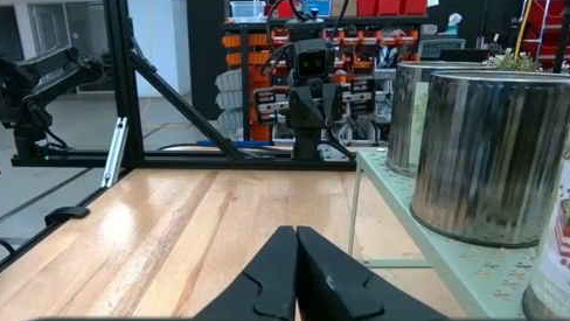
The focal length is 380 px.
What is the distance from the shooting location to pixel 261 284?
69mm

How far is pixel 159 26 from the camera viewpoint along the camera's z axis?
4707mm

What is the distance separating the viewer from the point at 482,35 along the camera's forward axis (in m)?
4.350

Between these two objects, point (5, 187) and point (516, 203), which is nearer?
point (516, 203)

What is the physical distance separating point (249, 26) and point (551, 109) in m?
2.703

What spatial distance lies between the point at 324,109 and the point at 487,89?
362 mm

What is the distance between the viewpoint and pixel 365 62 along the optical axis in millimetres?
2310

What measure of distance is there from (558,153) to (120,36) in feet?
2.406

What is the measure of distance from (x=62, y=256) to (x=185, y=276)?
6.79 inches

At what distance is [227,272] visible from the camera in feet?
1.415

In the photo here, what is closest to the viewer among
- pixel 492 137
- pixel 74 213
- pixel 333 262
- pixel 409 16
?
pixel 333 262

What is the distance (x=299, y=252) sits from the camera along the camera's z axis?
88 mm

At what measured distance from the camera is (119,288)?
0.400m

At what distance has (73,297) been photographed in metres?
0.384

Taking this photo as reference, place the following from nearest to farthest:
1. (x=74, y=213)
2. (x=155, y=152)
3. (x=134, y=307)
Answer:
(x=134, y=307) → (x=74, y=213) → (x=155, y=152)

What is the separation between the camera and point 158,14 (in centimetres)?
467.8

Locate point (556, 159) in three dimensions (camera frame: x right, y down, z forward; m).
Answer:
(0.139, 0.000, 0.205)

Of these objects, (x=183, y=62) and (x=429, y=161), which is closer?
(x=429, y=161)

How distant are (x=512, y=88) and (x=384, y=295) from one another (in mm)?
170

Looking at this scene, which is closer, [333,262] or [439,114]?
[333,262]

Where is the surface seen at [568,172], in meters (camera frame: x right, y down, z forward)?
(0.099, 0.004, 0.140)

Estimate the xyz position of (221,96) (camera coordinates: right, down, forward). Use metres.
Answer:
(-0.514, -0.510, 3.005)

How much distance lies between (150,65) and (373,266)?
569 millimetres
